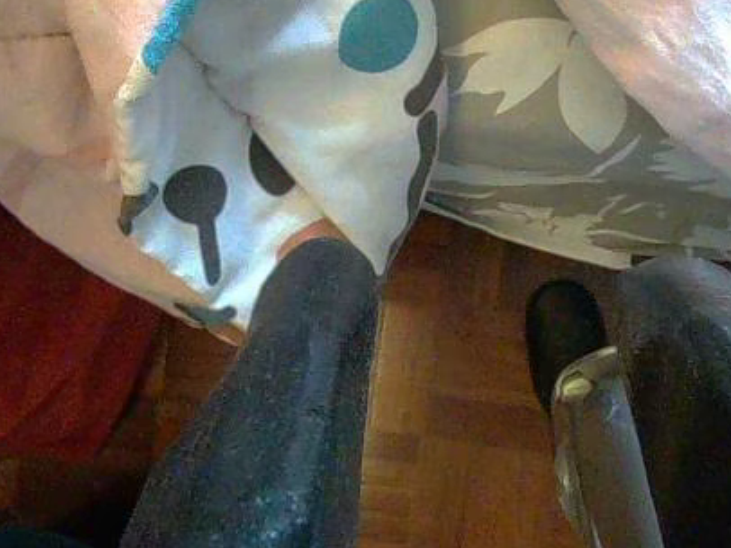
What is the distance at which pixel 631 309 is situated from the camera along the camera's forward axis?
9.5 centimetres

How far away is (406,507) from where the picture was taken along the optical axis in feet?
2.294

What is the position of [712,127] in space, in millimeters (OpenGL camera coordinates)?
(110, 47, -220)

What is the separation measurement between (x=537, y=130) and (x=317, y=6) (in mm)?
106

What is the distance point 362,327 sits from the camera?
0.302 ft

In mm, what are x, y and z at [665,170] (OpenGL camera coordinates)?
(120, 42, -280)

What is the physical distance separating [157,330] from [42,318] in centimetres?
19.6

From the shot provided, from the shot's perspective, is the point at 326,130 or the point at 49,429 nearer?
the point at 326,130

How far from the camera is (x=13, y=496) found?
77.6 cm

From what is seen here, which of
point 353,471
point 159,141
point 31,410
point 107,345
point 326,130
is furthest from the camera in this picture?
point 107,345

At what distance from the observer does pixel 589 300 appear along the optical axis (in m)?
0.647

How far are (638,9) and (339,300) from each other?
16.1 cm

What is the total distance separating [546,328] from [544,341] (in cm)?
1.2

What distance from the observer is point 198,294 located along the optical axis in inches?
9.38

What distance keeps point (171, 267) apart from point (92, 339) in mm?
387

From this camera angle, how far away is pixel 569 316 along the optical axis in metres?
0.628

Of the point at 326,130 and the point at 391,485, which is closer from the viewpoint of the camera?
the point at 326,130

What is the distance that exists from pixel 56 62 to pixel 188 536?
215 millimetres

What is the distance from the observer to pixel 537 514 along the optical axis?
26.58 inches

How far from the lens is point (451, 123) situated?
281mm

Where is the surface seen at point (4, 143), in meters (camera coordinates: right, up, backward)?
(-0.131, 0.048, -0.277)

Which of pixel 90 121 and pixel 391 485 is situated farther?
pixel 391 485

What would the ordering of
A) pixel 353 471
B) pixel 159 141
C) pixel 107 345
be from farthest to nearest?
pixel 107 345
pixel 159 141
pixel 353 471
